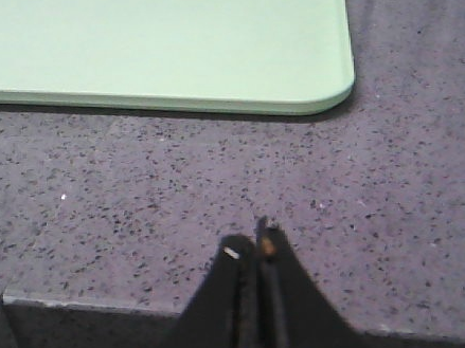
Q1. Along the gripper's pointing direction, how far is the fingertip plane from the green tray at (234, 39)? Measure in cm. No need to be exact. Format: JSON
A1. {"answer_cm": 28}

